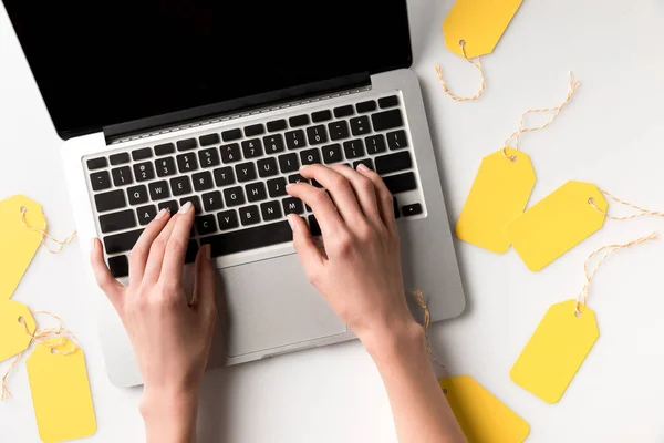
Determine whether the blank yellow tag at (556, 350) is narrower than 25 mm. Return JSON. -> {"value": false}
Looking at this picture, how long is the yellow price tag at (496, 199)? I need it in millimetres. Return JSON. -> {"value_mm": 91}
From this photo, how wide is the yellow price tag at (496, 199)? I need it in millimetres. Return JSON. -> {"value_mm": 50}
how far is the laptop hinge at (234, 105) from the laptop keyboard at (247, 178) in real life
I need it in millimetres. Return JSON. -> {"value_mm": 65}
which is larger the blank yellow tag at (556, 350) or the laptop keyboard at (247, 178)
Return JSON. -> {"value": "laptop keyboard"}
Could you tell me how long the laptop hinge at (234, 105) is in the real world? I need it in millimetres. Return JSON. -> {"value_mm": 233}
